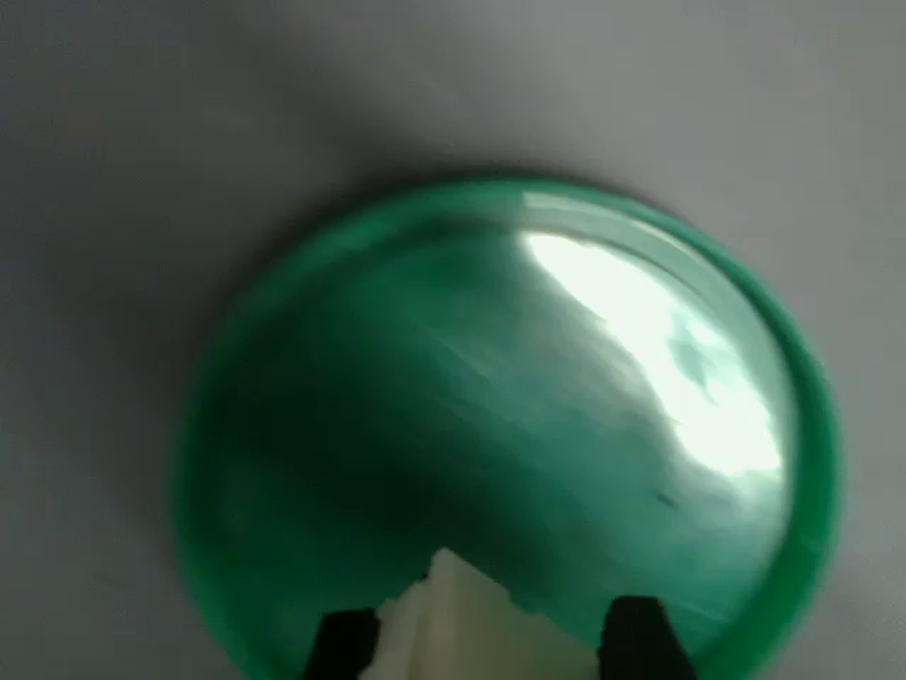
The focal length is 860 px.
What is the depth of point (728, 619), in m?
0.13
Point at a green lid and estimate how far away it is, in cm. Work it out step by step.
Location: (511, 427)
Edges: (186, 429), (834, 429)
Span in pixels = 834 − 186 = 648 px
Physical span ≈ 9.2 cm
Depth = focal length × physical span / span in pixels = 860 × 9.2 / 648 = 12.2 cm
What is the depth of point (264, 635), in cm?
13.0
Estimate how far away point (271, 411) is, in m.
0.12
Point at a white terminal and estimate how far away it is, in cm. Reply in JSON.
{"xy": [448, 624], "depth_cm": 9.4}
